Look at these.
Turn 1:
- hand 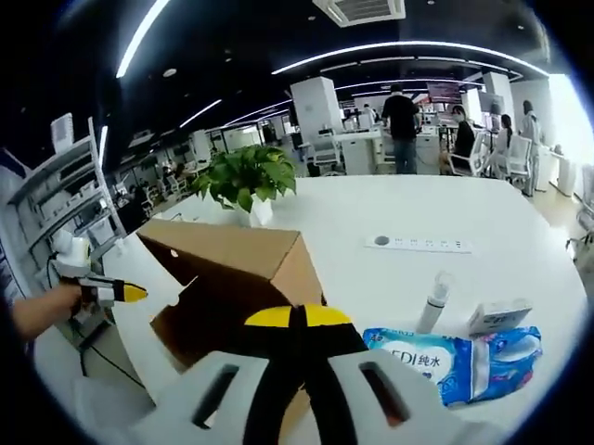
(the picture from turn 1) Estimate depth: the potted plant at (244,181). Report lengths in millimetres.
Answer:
604 mm
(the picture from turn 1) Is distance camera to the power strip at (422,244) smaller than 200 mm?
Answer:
nope
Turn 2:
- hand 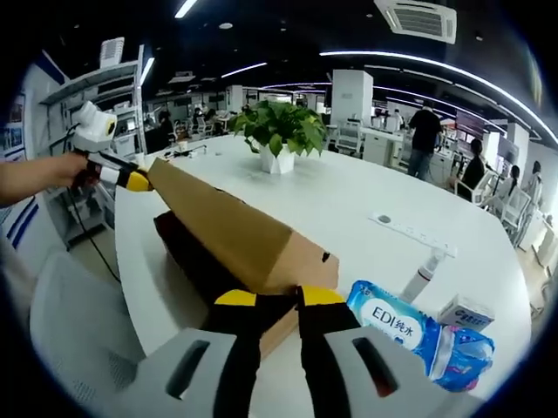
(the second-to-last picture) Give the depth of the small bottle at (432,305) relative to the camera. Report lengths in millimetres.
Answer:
194 mm
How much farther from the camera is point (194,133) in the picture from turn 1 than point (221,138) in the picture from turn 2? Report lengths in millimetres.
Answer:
3974 mm
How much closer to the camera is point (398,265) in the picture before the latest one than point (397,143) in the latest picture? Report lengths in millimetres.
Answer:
2191 mm
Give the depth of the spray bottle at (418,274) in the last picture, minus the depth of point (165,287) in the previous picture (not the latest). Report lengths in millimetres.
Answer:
-281 mm
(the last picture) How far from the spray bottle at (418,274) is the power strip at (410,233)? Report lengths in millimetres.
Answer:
251 mm
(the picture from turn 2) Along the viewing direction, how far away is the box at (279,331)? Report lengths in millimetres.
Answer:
166 mm
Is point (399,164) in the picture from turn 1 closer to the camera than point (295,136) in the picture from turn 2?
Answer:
nope
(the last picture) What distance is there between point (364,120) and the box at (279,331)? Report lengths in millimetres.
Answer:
5820 mm
